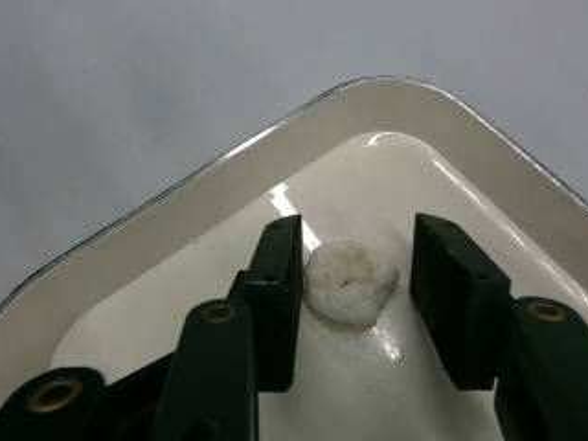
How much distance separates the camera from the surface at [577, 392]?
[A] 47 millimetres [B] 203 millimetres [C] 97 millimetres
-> [A] 47 millimetres
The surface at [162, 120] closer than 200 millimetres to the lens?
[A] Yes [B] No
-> [A] Yes
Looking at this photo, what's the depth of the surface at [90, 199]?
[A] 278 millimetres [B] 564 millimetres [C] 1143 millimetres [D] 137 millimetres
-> [D] 137 millimetres
